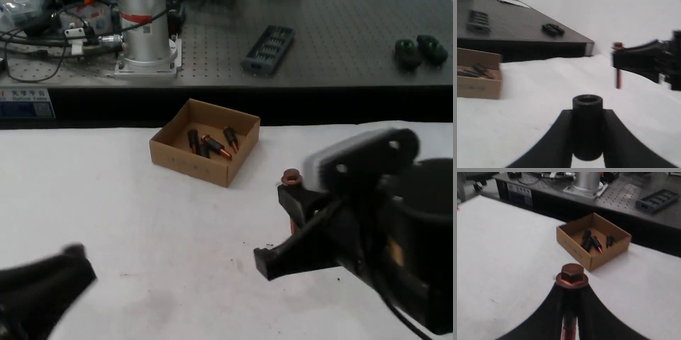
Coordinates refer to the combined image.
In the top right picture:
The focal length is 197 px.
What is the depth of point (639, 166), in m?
0.063
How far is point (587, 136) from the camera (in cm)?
10.5
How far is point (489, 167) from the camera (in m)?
0.306
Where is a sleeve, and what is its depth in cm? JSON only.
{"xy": [587, 132], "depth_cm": 10.5}
